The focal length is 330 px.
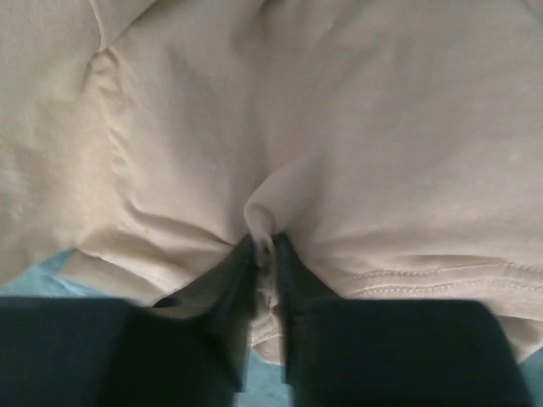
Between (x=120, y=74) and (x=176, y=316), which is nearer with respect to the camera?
(x=176, y=316)

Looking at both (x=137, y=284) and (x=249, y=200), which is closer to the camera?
(x=249, y=200)

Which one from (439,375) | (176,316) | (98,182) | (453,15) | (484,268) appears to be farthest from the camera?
(98,182)

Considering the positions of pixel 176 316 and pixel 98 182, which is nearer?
pixel 176 316

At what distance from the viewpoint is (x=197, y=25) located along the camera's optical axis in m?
0.115

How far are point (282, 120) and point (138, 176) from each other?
6.4 cm

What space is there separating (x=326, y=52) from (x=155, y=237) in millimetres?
101

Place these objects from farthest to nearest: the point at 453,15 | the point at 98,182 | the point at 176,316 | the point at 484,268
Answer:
the point at 98,182, the point at 484,268, the point at 453,15, the point at 176,316

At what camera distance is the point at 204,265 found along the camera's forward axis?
140 millimetres

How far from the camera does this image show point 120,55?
12.2 centimetres

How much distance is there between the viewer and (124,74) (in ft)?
0.407

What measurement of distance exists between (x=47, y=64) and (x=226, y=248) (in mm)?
94

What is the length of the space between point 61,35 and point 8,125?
43 mm

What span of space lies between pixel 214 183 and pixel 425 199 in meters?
0.080

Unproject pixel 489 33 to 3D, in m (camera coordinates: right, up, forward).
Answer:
(0.068, 0.054, 0.106)

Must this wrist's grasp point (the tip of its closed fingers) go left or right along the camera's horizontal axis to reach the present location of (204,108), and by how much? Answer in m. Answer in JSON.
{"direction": "left", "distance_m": 0.022}

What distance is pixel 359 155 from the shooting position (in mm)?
121

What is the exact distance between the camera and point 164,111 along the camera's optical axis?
0.124 metres

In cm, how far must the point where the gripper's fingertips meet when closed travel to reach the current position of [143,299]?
7.4

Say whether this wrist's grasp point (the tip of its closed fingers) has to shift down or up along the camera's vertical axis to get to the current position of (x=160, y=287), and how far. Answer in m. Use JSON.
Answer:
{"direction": "down", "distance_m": 0.022}

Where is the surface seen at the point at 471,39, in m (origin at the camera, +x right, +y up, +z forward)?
(0.063, 0.053, 0.107)

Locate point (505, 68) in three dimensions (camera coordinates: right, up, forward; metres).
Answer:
(0.074, 0.044, 0.108)

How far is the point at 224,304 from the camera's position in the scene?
0.086 meters

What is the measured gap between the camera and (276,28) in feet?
0.387

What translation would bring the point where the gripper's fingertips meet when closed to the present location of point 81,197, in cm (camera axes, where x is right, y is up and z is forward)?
(-8.6, 2.1, 0.5)

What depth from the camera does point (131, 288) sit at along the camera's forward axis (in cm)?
16.9

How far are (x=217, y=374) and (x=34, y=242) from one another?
12.8 centimetres
